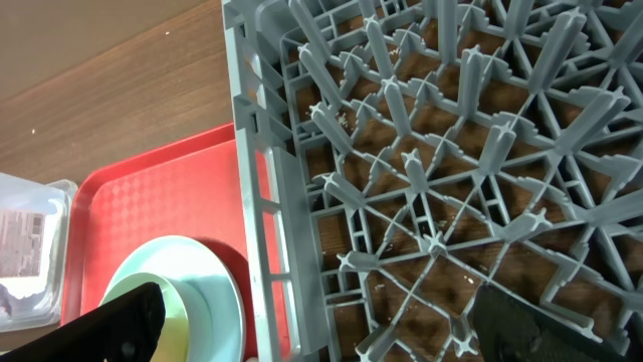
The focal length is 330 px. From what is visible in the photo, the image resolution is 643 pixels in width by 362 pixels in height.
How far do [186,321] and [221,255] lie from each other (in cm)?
7.5

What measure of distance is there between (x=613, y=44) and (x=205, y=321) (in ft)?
1.302

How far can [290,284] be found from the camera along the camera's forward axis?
0.760 feet

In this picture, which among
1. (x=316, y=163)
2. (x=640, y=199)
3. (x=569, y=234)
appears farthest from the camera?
(x=316, y=163)

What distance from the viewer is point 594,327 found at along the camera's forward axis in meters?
0.214

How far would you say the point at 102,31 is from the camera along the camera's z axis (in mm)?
517

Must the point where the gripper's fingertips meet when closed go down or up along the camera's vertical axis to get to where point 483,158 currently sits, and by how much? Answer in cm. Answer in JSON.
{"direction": "up", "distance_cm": 5.0}

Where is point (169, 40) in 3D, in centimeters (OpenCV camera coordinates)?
(-20.9, -19.6, 45.5)

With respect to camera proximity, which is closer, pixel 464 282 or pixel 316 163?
pixel 464 282

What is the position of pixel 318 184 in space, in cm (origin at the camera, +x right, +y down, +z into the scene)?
(0.1, 0.4, 29.6)

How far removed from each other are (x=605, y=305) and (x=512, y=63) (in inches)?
7.38

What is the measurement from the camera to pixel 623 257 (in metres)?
0.214

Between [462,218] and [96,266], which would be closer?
[462,218]

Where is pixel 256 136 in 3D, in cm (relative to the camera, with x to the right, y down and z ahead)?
(-4.7, -3.4, 25.1)

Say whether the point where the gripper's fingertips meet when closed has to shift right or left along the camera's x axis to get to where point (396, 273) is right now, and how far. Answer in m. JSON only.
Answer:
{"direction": "right", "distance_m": 0.063}

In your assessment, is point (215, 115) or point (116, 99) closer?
point (215, 115)

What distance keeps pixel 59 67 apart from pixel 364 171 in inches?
22.36

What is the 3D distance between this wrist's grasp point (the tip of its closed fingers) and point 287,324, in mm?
168

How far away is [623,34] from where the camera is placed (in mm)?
219

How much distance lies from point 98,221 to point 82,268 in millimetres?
60

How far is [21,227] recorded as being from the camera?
1.244 feet

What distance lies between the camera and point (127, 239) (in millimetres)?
385

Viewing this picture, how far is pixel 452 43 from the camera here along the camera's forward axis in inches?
10.25

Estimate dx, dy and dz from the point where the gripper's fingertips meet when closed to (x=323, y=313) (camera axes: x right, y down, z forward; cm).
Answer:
(0.4, 7.2, 16.6)

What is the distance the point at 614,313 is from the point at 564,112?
14.3cm

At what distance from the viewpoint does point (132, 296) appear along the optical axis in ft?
0.266

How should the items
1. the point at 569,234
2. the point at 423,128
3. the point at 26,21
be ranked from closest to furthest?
the point at 569,234 → the point at 423,128 → the point at 26,21
